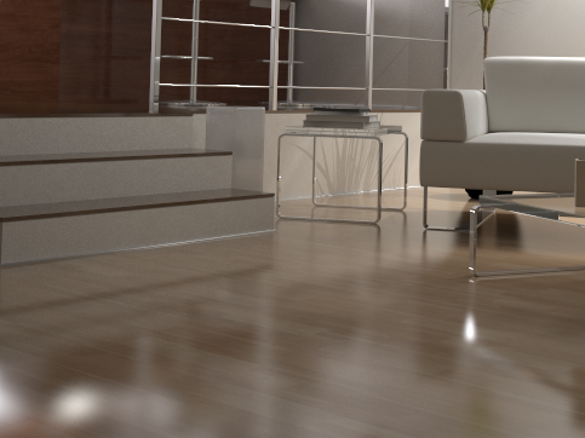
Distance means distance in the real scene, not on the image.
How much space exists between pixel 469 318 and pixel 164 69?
4.00 m

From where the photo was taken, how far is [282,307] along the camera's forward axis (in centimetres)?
288

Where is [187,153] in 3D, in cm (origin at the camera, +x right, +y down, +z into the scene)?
(-42, -27, 429)

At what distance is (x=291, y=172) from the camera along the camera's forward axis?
17.8 ft

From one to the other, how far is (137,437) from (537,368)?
888mm

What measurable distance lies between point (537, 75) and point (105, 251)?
213 centimetres

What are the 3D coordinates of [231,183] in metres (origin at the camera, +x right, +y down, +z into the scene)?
(-0.26, -0.16, 4.72)

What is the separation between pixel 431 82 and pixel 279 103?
95 cm

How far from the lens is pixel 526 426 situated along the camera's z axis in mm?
1922

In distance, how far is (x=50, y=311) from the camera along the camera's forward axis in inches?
110

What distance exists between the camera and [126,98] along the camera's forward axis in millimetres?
6223

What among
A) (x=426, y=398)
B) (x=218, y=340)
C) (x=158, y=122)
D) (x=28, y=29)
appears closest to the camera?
(x=426, y=398)

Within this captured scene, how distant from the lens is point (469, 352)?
2428mm

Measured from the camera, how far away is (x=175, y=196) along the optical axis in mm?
4096

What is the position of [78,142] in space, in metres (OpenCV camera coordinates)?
(-0.83, -0.30, 4.18)

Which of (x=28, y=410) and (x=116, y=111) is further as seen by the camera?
(x=116, y=111)

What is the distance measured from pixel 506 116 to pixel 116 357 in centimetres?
281

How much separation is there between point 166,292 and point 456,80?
3714 mm

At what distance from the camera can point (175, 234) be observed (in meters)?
3.93

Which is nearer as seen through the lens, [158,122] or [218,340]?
[218,340]

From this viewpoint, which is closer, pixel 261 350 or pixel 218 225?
pixel 261 350

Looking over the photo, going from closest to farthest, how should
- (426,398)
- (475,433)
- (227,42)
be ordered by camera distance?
(475,433) → (426,398) → (227,42)

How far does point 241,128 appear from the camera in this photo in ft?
15.4
